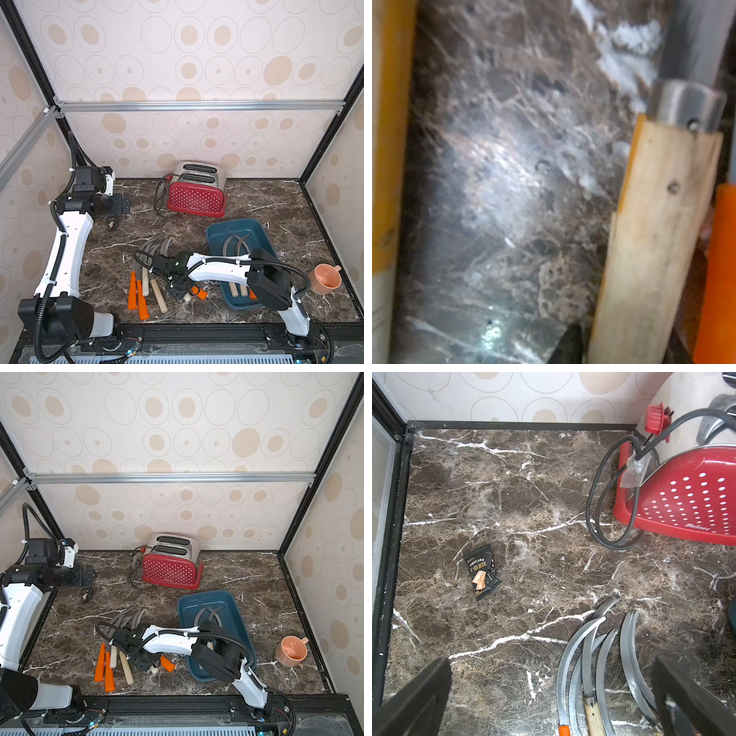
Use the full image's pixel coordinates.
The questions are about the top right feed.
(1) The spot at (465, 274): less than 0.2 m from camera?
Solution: yep
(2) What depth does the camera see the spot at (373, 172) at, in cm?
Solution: It's roughly 7.0 cm from the lens.
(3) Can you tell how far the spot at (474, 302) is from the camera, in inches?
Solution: Roughly 3.8 in.
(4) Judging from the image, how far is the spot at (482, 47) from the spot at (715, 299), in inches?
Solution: Best guess: 3.5 in.
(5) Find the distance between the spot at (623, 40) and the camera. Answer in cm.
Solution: Depth: 6.3 cm.
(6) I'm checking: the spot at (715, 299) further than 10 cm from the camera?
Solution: nope
